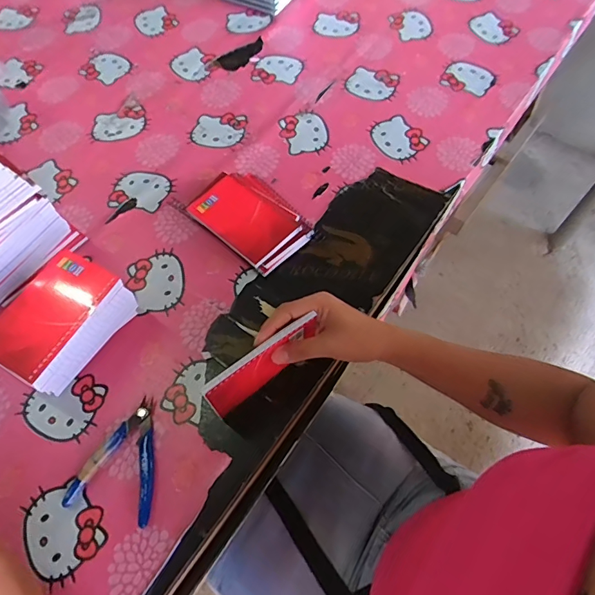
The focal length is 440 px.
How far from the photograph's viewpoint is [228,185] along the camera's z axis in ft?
1.927

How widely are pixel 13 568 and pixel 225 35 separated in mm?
828

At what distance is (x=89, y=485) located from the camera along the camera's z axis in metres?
0.451

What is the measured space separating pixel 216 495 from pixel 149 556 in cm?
8.1

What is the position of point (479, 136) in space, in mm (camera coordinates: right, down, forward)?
(281, -249, 677)

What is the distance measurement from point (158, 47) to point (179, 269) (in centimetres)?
47.6

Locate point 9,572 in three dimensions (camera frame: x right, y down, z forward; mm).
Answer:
(-231, 221, 352)

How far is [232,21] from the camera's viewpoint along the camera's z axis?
805mm

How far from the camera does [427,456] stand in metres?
0.611

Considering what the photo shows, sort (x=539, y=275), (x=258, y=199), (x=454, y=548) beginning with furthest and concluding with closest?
(x=539, y=275), (x=258, y=199), (x=454, y=548)

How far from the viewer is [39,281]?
1.550 ft

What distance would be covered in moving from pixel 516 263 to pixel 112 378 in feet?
5.382

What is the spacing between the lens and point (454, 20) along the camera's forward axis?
32.24 inches

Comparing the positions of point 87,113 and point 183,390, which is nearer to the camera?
point 183,390

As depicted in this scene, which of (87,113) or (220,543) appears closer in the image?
(220,543)

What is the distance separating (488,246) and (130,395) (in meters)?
1.585

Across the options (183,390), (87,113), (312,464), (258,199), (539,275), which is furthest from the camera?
(539,275)

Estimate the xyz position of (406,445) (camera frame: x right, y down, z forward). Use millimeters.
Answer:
(157, 213, 629)

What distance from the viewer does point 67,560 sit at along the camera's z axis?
0.422 metres

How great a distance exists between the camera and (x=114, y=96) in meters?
0.726

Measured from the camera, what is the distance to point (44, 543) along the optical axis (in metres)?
0.429

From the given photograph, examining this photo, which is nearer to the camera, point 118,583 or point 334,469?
point 118,583

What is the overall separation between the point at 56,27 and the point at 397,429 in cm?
95.0
